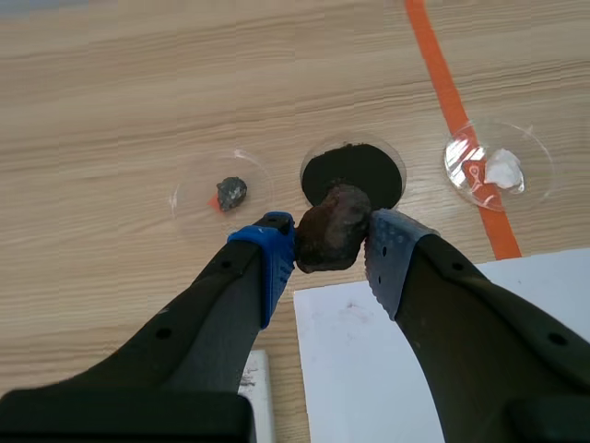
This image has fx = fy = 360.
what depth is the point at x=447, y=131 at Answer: 328 millimetres
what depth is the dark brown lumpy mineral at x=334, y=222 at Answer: 141 millimetres
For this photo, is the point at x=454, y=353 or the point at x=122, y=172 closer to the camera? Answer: the point at x=454, y=353
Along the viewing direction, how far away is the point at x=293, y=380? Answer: 254 millimetres
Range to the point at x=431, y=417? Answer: 239 millimetres
